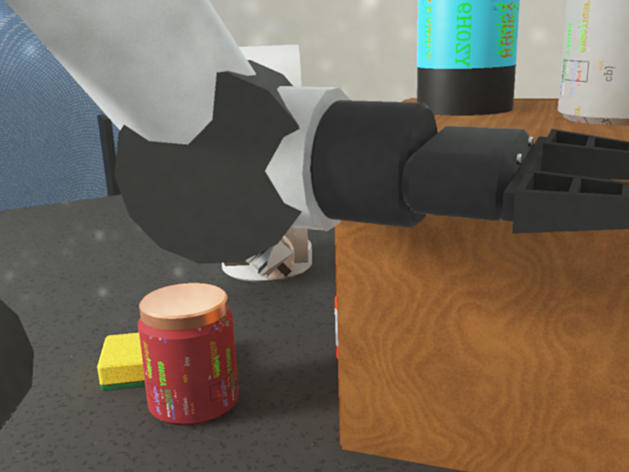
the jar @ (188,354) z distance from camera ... 59.0 cm
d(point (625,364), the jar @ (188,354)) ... 34.7 cm
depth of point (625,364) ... 47.5 cm
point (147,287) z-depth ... 95.0 cm
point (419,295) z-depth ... 51.1 cm
